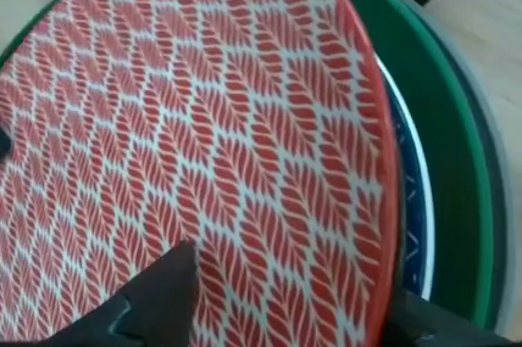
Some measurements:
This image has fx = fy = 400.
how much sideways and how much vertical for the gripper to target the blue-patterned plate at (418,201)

4.2 cm right and 1.5 cm up

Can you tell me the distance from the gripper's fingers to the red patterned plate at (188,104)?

around 5.8 cm

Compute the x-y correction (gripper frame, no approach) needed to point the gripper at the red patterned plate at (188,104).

2.3 cm left and 3.5 cm up

